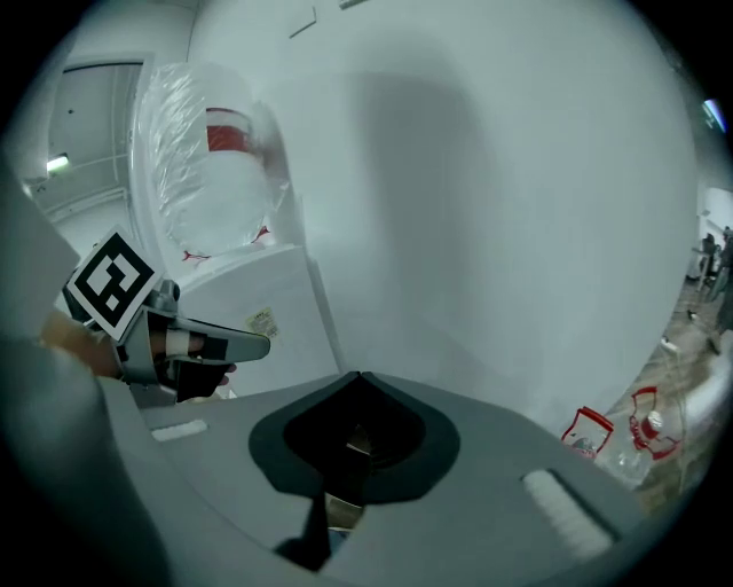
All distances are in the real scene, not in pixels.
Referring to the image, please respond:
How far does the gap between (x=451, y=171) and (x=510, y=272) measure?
0.193m

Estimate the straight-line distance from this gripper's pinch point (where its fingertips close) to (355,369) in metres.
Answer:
0.492

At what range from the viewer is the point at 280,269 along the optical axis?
12.86 inches

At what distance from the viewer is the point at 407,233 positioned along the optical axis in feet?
0.974

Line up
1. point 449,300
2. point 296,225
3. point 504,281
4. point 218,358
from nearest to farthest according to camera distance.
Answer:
point 218,358
point 504,281
point 449,300
point 296,225

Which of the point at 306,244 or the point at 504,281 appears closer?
the point at 504,281

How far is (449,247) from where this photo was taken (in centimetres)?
27.6

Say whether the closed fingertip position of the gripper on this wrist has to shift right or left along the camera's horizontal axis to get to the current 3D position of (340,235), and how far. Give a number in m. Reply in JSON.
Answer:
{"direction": "left", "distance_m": 0.049}

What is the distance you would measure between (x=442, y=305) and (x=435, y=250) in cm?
11.2

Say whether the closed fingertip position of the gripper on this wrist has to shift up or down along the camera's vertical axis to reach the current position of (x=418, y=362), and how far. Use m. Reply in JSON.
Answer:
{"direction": "down", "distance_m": 0.132}

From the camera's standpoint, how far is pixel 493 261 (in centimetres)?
25.4

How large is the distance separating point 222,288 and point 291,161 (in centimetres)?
30.8

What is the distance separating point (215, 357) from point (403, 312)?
334 mm

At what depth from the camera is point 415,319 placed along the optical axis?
1.215 feet

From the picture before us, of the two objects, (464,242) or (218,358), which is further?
(464,242)

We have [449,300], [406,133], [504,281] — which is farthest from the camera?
[449,300]

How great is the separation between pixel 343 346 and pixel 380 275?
282mm

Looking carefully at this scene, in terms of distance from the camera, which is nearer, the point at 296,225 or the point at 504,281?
the point at 504,281

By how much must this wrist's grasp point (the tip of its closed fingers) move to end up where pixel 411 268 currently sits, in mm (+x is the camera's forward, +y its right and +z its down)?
(217, 92, -98)

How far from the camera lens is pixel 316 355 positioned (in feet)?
1.455

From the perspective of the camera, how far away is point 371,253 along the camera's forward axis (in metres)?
0.345

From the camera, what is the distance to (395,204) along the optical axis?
282 millimetres

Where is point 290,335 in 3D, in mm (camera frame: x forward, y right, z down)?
(364, -173, 97)

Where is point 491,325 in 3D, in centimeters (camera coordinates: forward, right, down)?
(30.0, 24.9, 6.5)

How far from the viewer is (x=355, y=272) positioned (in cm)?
38.0

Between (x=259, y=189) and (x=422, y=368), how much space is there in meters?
0.570

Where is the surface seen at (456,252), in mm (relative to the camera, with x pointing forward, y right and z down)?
(275, 153, -68)
